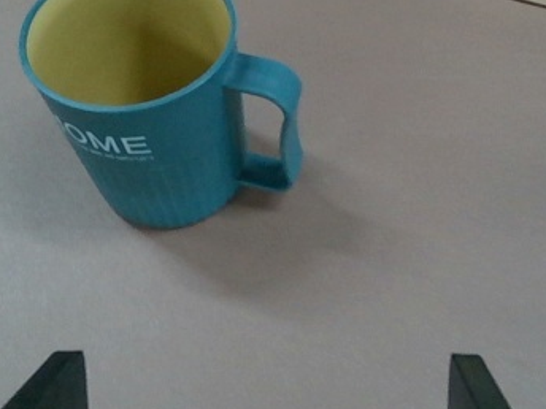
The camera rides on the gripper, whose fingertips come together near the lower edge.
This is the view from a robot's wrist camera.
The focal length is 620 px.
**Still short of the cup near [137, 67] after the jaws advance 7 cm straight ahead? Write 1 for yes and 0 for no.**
1

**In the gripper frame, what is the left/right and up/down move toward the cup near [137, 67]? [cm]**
To center the cup near [137, 67] on the tool axis, the gripper moves 7.2 cm to the left and 9.4 cm up.

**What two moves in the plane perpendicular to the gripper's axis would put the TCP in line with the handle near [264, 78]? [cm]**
The gripper should go 0.6 cm to the left and 8.6 cm up.

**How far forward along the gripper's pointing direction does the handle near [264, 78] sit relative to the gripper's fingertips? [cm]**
Around 8.1 cm forward.

